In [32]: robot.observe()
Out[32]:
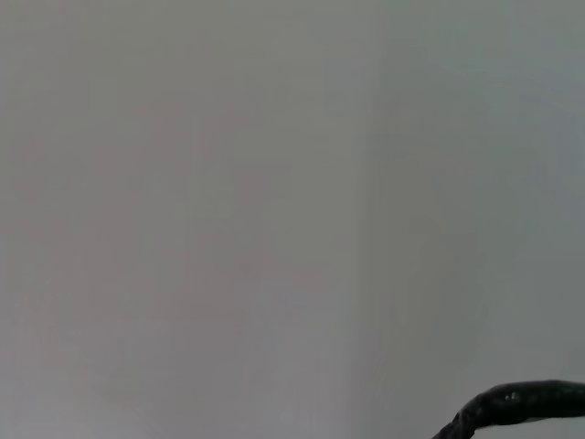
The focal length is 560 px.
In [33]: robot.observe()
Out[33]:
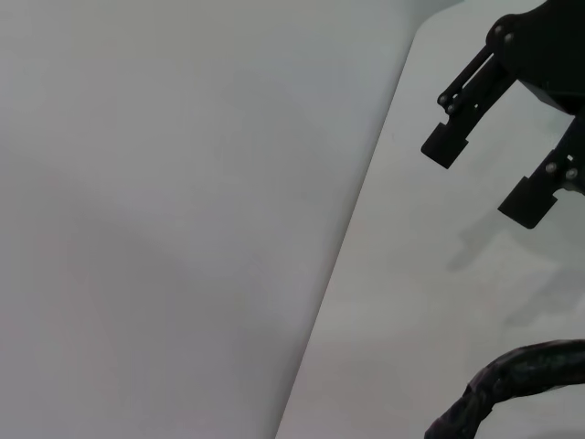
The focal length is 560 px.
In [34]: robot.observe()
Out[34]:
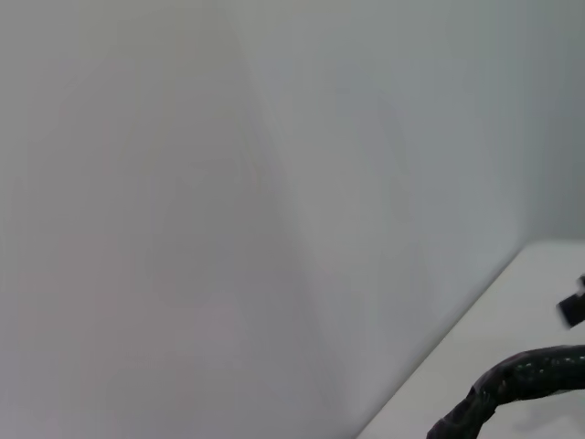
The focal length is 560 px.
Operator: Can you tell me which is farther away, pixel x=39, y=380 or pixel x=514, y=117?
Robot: Pixel x=514, y=117
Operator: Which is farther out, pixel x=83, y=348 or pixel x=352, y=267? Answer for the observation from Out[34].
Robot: Pixel x=352, y=267
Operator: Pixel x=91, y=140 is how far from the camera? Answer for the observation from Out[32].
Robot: About 45.0 centimetres
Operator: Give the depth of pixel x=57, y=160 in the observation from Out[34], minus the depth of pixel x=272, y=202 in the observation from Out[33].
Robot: -15.4 centimetres
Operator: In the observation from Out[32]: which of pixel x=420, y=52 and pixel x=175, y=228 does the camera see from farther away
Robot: Pixel x=420, y=52
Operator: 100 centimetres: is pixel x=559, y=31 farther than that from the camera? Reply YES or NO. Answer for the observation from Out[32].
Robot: NO
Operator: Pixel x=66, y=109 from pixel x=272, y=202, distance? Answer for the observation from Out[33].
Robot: About 18.3 centimetres
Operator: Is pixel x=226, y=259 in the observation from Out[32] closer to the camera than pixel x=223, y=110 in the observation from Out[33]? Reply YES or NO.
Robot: NO
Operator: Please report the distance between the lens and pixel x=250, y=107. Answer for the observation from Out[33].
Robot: About 45.2 centimetres
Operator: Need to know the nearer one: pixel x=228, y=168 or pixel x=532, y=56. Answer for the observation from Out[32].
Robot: Pixel x=228, y=168
